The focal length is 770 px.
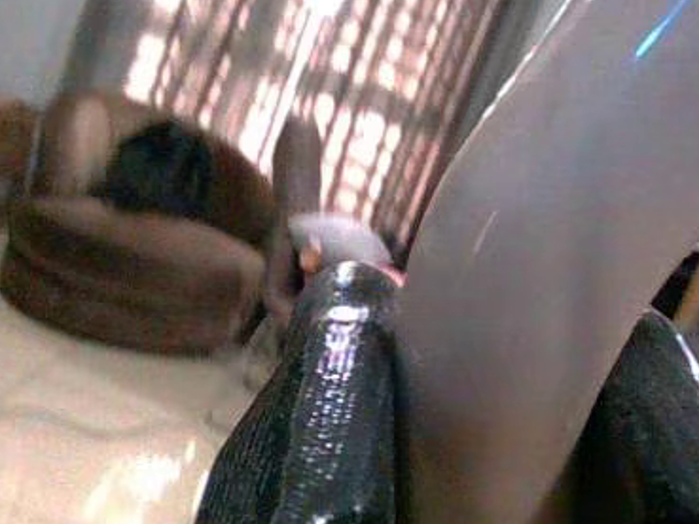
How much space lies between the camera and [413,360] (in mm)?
71

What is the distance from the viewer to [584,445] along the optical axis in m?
0.071

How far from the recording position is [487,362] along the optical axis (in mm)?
66

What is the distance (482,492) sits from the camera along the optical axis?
7.0 centimetres

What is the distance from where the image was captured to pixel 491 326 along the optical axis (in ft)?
0.212

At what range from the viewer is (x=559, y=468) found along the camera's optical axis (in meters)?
0.071

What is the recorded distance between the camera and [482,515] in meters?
0.071

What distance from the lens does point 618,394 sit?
0.226ft

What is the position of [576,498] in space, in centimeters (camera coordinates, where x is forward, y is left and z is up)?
(7.3, -2.2, -2.3)

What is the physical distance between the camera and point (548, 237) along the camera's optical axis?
0.202 feet

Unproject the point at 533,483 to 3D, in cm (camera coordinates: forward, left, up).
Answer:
(7.0, -1.7, -2.0)

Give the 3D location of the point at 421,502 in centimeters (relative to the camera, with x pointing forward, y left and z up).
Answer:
(7.2, -0.7, -2.3)
